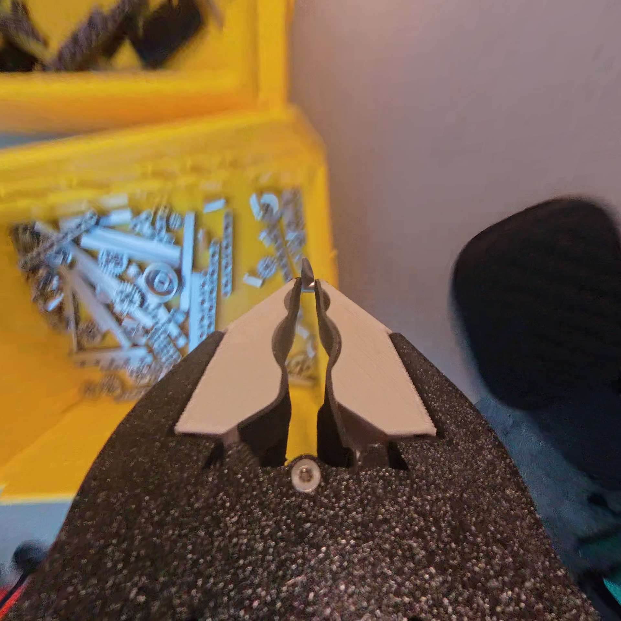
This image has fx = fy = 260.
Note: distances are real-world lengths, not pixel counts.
| pixel (226, 343) to pixel (237, 28) dist | 23.3 cm. |
| pixel (377, 161) / pixel (108, 29) distance | 21.1 cm. |
| far object pixel (46, 99) vs pixel (377, 161) | Pixel (377, 161). |
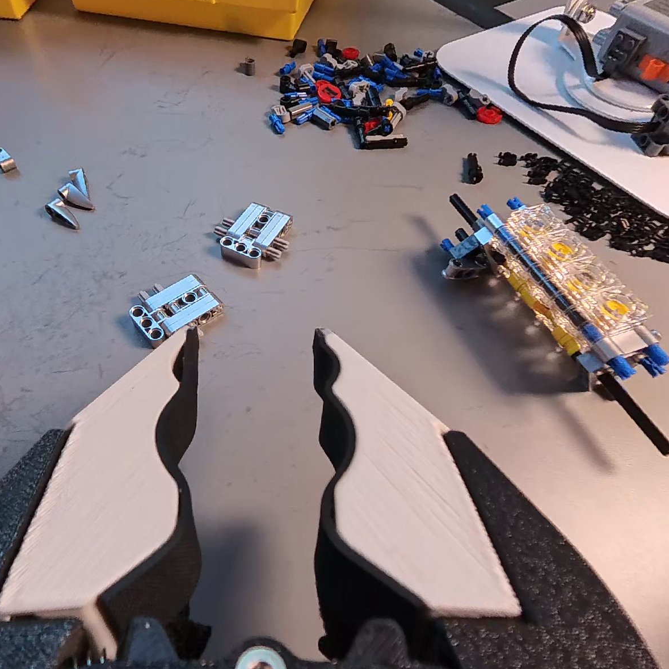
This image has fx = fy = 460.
| pixel (140, 546) to pixel (35, 17) dist | 47.7 cm. |
| pixel (144, 504) / pixel (407, 213) distance | 23.7 cm. |
| far object pixel (144, 504) vs pixel (618, 344) | Pixel (618, 344). |
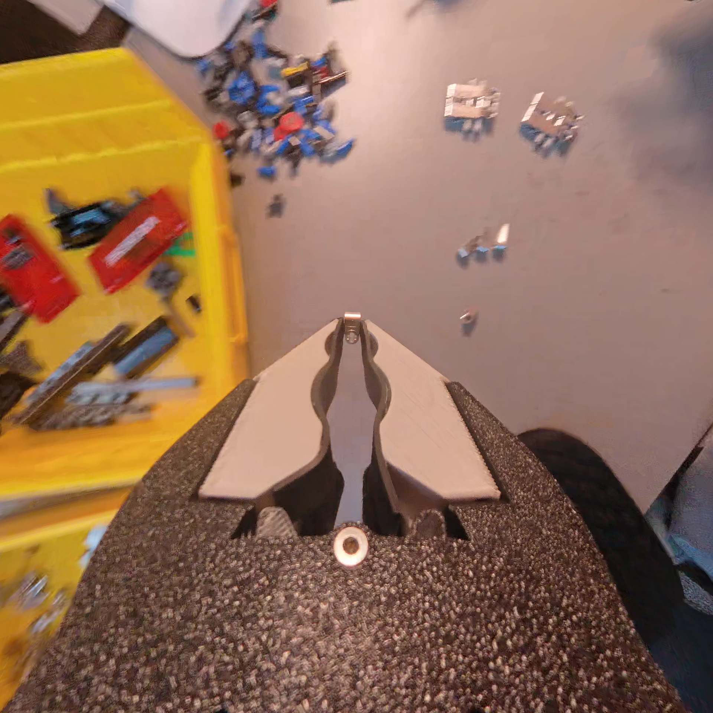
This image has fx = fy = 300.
| pixel (194, 51) to pixel (278, 151) dist | 10.8 cm. |
| pixel (692, 583) / pixel (321, 414) distance | 42.6 cm. |
| far object pixel (569, 19) vs pixel (692, 583) | Pixel (692, 583). |
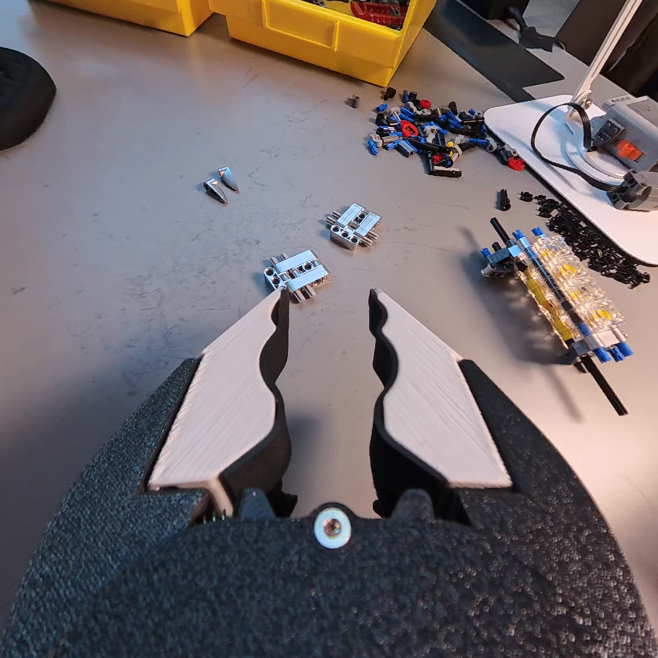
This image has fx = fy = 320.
| pixel (361, 322) to pixel (365, 50) dist | 28.6 cm. |
| pixel (565, 489) / pixel (369, 374) distance | 12.8 cm. |
| far object pixel (365, 50) vs pixel (361, 322) | Pixel (365, 50). |
